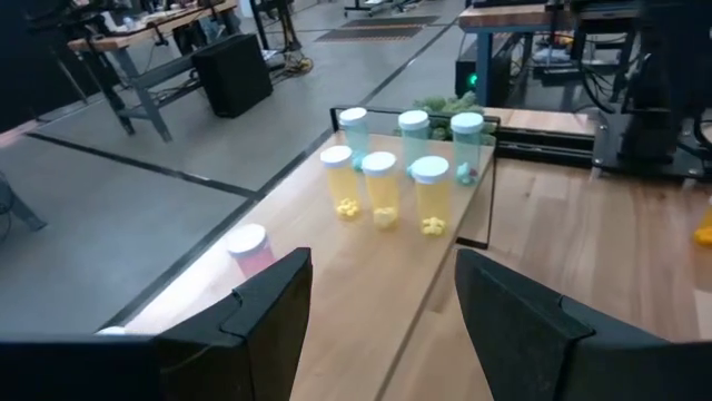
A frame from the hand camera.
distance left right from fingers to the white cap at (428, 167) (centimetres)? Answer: right by 4 cm
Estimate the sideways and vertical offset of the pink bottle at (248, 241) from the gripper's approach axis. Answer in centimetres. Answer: left by 8 cm / down by 4 cm
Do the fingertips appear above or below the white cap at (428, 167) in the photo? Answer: below
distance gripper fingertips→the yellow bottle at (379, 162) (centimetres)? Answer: roughly 17 cm
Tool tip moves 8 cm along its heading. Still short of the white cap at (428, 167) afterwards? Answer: yep
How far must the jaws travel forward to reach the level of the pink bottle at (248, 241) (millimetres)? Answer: roughly 108 mm
